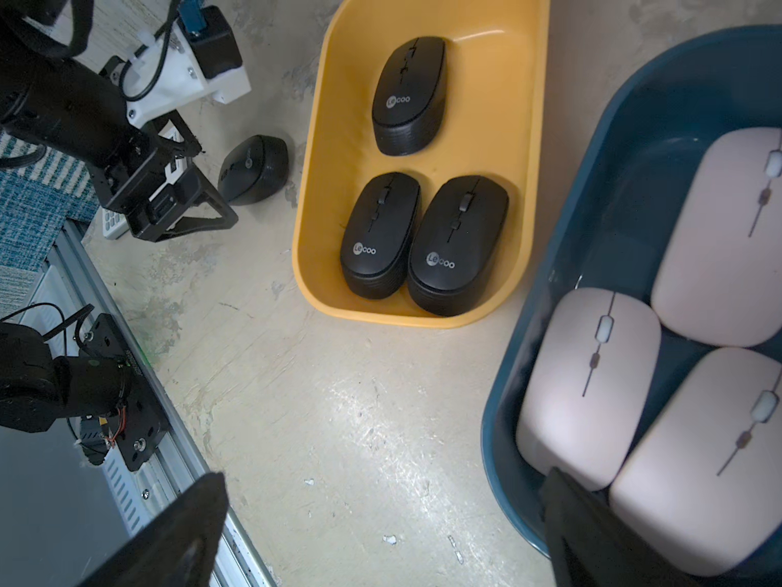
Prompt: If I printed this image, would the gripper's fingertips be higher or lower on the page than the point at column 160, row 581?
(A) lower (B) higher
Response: (B)

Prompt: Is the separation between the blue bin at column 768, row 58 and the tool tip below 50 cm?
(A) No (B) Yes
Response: (B)

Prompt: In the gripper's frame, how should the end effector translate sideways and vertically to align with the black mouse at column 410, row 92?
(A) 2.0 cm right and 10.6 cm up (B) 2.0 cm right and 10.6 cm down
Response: (A)

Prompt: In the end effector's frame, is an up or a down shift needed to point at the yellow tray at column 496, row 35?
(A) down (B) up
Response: (B)

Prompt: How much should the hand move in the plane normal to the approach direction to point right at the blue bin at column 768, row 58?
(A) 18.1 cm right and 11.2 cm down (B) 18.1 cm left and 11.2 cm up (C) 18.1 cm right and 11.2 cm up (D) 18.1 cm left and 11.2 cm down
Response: (C)

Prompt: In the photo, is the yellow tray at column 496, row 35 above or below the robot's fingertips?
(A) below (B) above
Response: (B)

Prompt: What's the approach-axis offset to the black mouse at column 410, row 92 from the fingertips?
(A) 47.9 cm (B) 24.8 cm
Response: (B)

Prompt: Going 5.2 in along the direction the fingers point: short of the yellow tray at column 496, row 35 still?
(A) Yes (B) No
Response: (A)

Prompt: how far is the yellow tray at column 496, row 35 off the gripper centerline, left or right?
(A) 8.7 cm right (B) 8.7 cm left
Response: (A)

